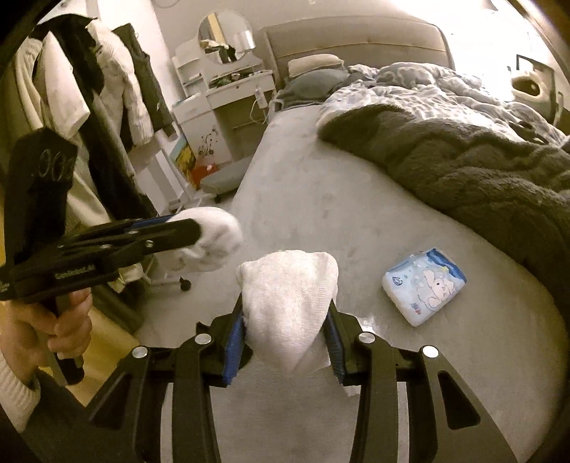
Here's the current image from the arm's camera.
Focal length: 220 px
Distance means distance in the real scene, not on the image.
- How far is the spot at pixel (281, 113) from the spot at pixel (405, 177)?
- roughly 31.6 in
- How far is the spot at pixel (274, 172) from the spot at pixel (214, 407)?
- roughly 15.8 in
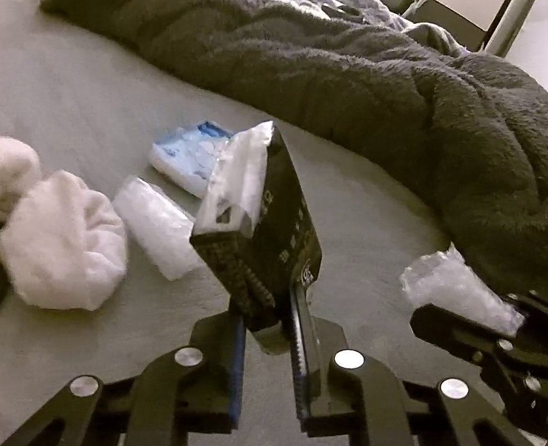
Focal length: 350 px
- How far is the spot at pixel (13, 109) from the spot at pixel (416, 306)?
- roughly 13.4 in
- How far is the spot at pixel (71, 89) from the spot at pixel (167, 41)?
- roughly 4.6 in
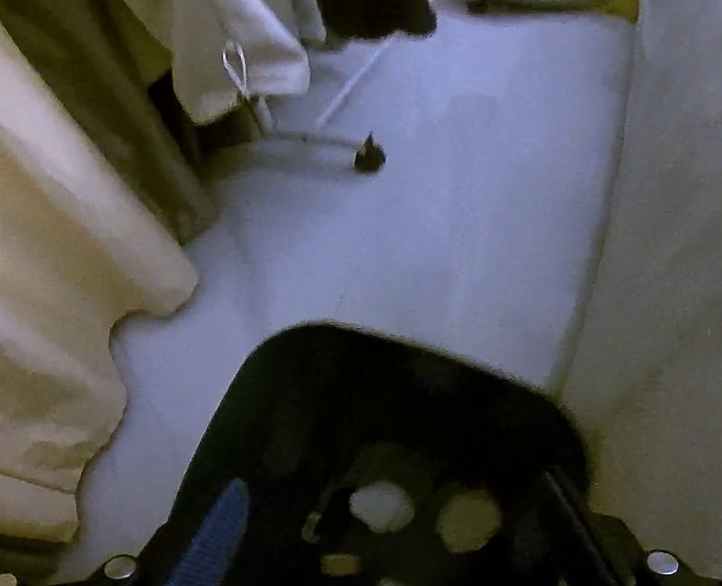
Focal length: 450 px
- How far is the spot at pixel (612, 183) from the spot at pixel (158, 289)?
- roughly 27.8 in
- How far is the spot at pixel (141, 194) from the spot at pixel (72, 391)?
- roughly 11.6 in
